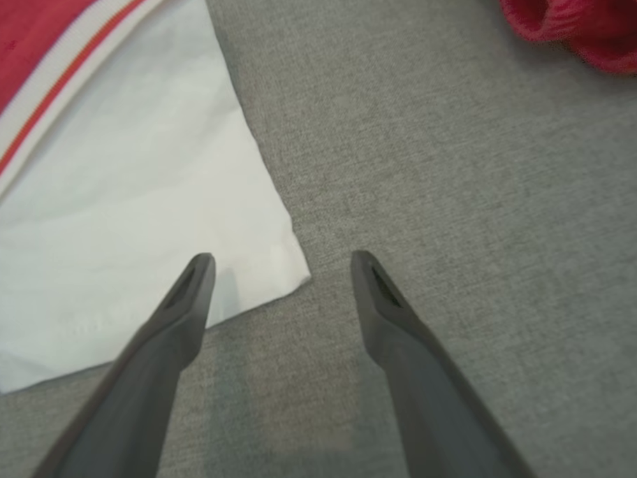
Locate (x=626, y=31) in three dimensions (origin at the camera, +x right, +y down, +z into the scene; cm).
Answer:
(10.1, -6.8, 12.1)

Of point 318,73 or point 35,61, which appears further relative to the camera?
point 318,73

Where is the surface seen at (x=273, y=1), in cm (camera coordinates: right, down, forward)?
(-2.1, -11.5, 16.1)

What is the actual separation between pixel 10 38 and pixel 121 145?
52 mm

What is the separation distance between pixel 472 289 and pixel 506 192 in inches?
1.43

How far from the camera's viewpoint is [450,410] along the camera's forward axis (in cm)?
6.4

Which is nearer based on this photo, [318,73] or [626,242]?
[626,242]

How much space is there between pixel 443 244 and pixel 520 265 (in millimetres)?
24

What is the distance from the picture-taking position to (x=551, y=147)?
5.11 inches

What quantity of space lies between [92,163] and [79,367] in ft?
0.236

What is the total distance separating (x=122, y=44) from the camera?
112 mm

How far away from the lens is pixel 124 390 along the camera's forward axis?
0.060 meters

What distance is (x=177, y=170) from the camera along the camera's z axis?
0.123m

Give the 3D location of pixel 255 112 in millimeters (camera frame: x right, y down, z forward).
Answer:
(-26, -52, 138)

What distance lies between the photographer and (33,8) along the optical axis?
0.102 meters

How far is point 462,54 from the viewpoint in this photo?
14.4 cm

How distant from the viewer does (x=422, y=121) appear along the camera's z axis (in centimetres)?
13.4

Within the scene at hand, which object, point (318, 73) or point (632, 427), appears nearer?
point (632, 427)

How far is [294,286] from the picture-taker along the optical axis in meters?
0.115

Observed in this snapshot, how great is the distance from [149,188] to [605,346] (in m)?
0.155

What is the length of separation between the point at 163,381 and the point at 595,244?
0.133 m
